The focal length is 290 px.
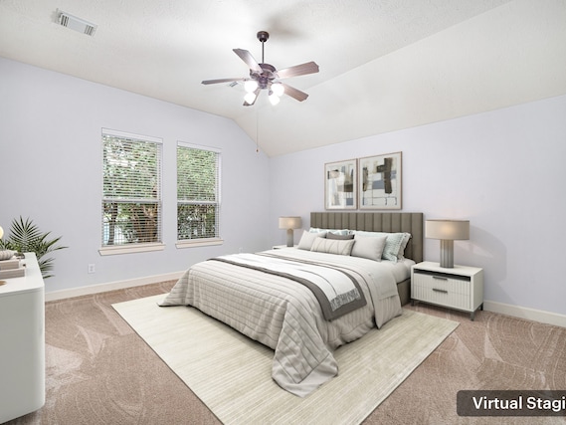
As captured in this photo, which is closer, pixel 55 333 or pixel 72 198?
pixel 55 333

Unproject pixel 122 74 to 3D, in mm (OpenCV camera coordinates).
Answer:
(-2090, -1809, 3767)

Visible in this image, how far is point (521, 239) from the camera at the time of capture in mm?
3142

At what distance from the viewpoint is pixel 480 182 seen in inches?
135

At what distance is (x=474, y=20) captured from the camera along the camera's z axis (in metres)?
2.55

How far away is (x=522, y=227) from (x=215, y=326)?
11.5ft

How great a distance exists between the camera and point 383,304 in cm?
291

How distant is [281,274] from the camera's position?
2747 mm

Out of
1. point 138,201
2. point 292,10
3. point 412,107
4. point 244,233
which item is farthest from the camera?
point 244,233

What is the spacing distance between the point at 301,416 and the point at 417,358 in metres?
1.15

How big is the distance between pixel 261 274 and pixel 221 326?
26.6 inches

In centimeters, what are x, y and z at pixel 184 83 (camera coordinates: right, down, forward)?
(-137, -181, 401)

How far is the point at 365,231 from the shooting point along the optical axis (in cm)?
440

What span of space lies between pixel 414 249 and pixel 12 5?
497cm

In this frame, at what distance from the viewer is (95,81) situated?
398 centimetres

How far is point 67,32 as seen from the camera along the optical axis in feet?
9.53

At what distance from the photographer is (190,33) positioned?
2.85m

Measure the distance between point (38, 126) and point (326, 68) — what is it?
3.69 meters

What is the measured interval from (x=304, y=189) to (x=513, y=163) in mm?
3187

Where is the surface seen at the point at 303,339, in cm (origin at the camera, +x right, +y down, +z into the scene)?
(16, 93, 209)

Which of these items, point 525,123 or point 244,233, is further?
point 244,233

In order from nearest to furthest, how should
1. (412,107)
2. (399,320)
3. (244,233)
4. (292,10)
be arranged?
(292,10) < (399,320) < (412,107) < (244,233)

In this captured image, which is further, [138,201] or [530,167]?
[138,201]
